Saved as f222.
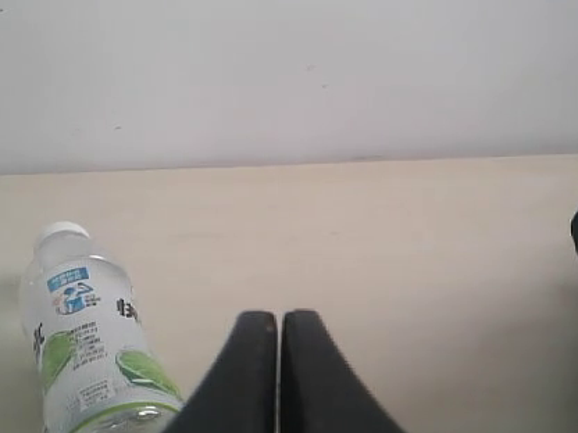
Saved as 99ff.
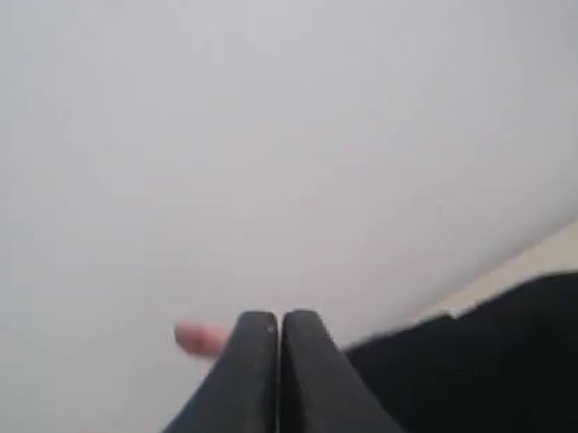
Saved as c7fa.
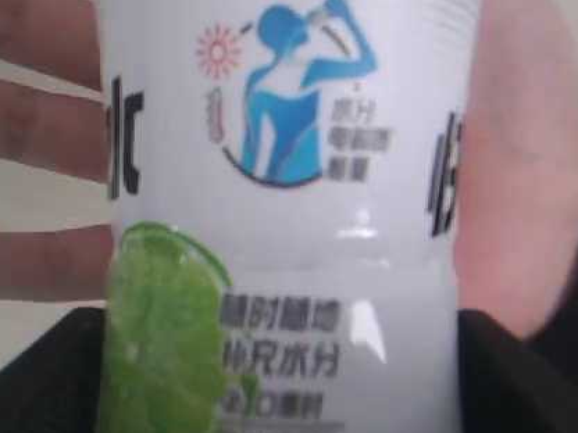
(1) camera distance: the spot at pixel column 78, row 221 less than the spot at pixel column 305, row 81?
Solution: No.
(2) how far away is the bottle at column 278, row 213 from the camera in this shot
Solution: It's roughly 3 inches from the lens.
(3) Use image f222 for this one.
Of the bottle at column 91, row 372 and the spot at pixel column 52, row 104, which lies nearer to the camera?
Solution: It looks like the bottle at column 91, row 372 is nearer.
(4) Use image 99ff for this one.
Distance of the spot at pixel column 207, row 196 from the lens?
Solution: I'd say 23 inches.
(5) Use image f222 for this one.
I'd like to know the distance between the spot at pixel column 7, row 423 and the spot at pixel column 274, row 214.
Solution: The distance is about 11 inches.
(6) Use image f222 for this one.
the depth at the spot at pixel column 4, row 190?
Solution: Its depth is about 25 inches.
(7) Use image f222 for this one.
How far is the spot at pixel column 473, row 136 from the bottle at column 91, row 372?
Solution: Roughly 19 inches.
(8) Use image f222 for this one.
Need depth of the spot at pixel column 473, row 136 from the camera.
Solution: Roughly 28 inches from the viewpoint.
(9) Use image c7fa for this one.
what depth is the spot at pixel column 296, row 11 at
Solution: 3 inches or so.
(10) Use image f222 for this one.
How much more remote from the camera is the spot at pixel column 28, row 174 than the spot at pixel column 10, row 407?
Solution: That's about 11 inches.
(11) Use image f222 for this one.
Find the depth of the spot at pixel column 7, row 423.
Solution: Depth: 15 inches.
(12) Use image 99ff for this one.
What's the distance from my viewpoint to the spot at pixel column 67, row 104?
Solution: 22 inches from the camera.
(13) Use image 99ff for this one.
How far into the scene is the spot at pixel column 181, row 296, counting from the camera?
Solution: It's about 25 inches away.
